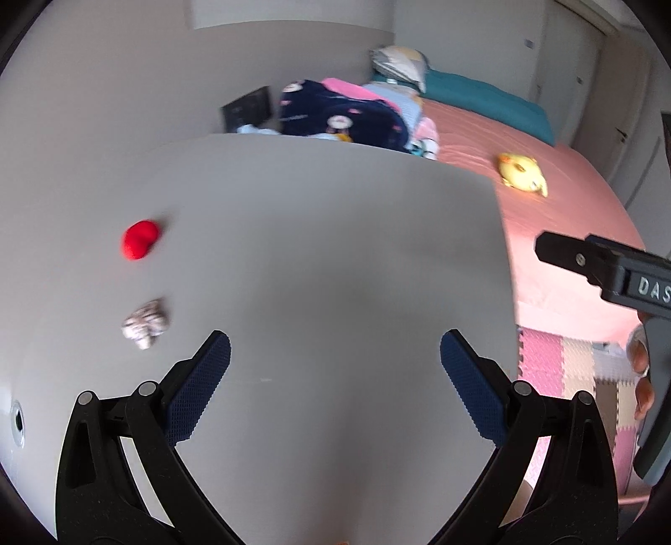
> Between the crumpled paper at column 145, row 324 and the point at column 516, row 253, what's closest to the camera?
the crumpled paper at column 145, row 324
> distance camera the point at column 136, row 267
0.208 m
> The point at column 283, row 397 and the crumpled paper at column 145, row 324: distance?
0.124 m
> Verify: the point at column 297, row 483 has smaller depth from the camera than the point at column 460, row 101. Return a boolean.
true
